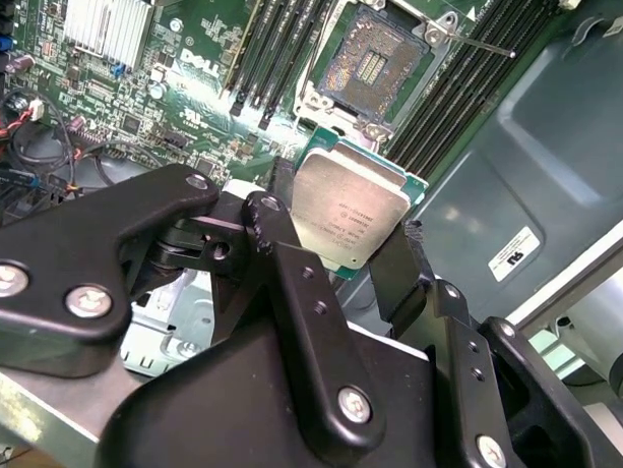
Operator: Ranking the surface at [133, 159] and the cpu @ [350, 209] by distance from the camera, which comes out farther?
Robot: the surface at [133, 159]
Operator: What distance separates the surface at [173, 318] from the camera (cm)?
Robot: 28.7 cm
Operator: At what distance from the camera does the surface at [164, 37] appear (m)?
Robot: 0.253 m
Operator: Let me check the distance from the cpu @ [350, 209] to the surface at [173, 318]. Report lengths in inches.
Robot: 7.6 in
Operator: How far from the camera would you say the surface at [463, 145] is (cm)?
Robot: 29.2 cm
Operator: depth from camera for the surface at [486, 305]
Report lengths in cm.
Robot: 21.3 cm
